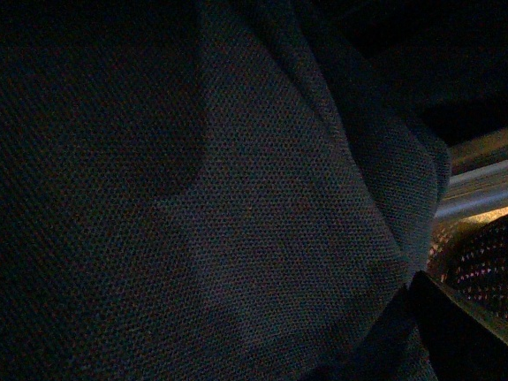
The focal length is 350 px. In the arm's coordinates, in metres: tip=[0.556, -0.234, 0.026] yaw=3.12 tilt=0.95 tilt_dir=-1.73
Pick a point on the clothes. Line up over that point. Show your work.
Clothes: pixel (169, 222)
Going straight down, the gripper lands at: (266, 281)
Gap right in the image ≈ -0.029 m
Gap up in the image ≈ 0.002 m
Image right, in the arm's axes = (cos(yaw), sin(yaw)) = (cos(3.12), sin(3.12)) = (-1.000, 0.022)
Image up, in the arm's axes = (-sin(yaw), cos(yaw)) = (-0.022, -1.000)
Move = gap right · image right + gap up · image up = -0.029 · (-1.000, 0.022) + 0.002 · (-0.022, -1.000) = (0.029, -0.003) m
New position = tip + move = (0.556, -0.234) + (0.029, -0.003) = (0.585, -0.237) m
Length of the move = √(0.029² + (-0.003)²) = 0.029 m
Lined up to begin with (within 0.02 m)? 0.029 ≥ 0.02, so no
